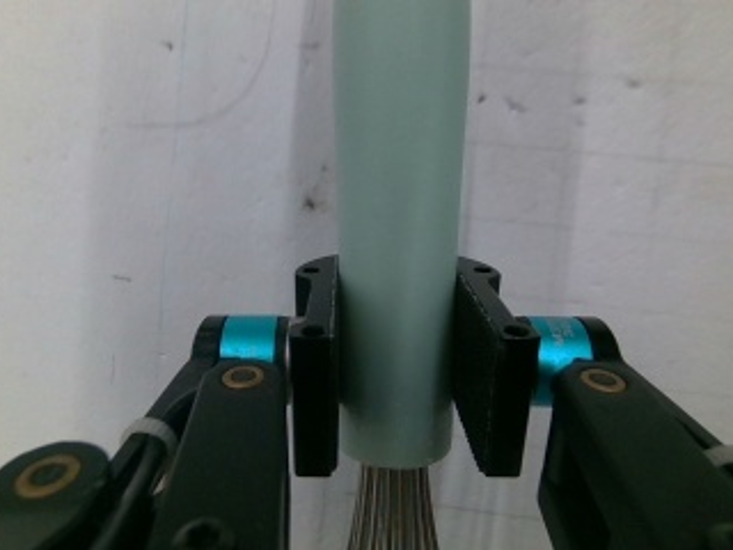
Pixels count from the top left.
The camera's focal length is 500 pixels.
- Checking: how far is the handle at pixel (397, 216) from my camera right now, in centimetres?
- 8.5cm
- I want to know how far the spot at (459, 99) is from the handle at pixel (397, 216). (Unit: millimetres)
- 22mm
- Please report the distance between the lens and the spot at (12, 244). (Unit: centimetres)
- 13.7cm
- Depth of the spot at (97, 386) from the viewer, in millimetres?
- 138mm
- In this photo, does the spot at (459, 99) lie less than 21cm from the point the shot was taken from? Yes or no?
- yes
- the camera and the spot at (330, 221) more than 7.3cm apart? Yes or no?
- yes
